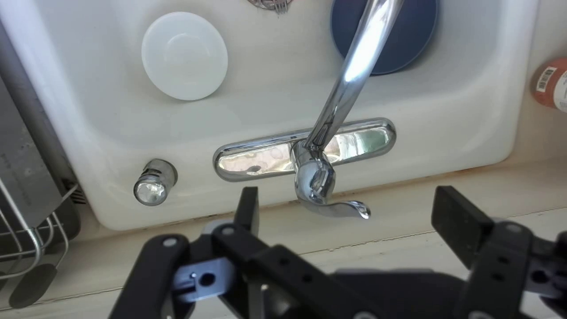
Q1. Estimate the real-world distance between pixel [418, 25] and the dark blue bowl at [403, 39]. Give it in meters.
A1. Around 0.029 meters

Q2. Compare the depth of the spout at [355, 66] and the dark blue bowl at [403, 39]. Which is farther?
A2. The dark blue bowl

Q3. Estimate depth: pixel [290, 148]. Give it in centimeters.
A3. Around 44.0 centimeters

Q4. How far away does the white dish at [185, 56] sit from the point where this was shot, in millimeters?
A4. Around 535 millimeters

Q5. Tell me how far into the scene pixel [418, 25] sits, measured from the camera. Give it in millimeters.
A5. Around 520 millimeters

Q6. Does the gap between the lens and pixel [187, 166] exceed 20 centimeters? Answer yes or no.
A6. Yes

